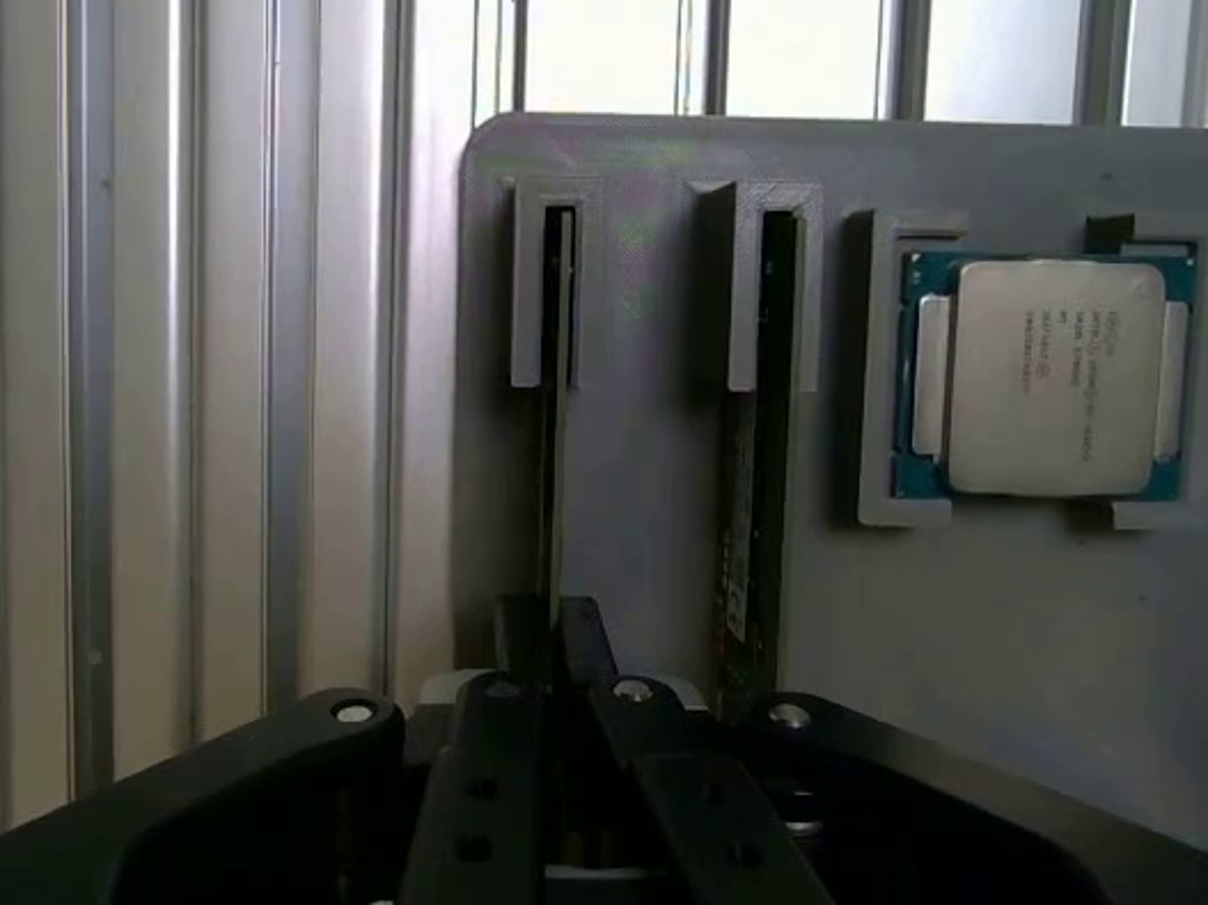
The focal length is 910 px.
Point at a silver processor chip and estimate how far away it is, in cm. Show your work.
Position in the image: (1057, 337)
Endpoints: (1049, 495), (1062, 259)
Span in pixels = sqrt((1062 - 1049)^2 + (495 - 259)^2) = 236 px
Real span ≈ 4.2 cm
Depth = focal length * real span / span in pixels = 910 * 4.2 / 236 = 16.2 cm
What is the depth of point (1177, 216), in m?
0.160
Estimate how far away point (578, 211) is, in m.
0.148
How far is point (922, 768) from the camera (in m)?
0.089
